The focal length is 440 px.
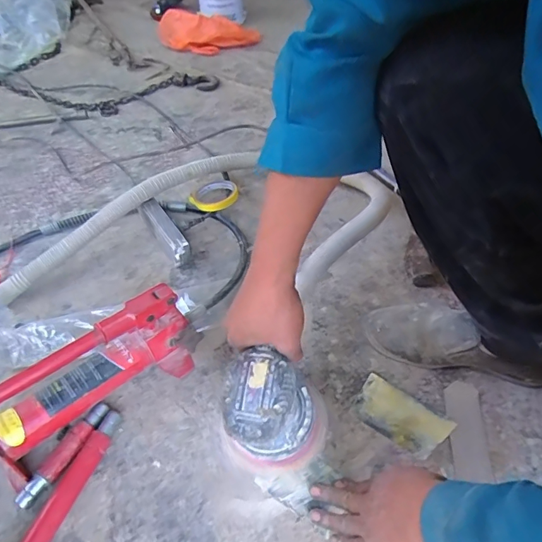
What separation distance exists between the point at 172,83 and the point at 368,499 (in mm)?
1138

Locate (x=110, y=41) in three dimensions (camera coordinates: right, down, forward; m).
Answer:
(-0.508, -0.726, 1.396)

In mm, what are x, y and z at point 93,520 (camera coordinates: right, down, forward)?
(-222, 312, 532)

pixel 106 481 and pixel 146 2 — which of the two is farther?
pixel 146 2

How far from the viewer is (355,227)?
70.3 centimetres

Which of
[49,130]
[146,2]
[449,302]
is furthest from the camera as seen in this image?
[146,2]

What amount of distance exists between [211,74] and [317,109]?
0.97 meters

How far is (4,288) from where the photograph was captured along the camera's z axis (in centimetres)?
74.4

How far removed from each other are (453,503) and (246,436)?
0.639 ft

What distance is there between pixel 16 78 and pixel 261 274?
4.136ft

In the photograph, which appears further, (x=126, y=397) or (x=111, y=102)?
(x=111, y=102)

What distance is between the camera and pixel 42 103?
47.41 inches

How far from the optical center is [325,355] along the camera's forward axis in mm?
676

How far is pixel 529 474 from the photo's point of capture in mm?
559

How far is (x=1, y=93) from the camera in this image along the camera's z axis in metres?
1.24

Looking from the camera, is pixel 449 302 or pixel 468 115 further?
pixel 449 302

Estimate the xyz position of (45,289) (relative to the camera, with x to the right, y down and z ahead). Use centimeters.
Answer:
(-40.1, 3.2, 76.8)

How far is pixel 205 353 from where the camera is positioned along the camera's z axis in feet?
2.22

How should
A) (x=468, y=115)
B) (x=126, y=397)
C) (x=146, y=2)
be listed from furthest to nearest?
(x=146, y=2), (x=126, y=397), (x=468, y=115)

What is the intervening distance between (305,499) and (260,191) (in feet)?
1.99

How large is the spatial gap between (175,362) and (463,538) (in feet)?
1.55

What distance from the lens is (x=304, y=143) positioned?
1.332 feet

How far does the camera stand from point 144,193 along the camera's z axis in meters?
0.83
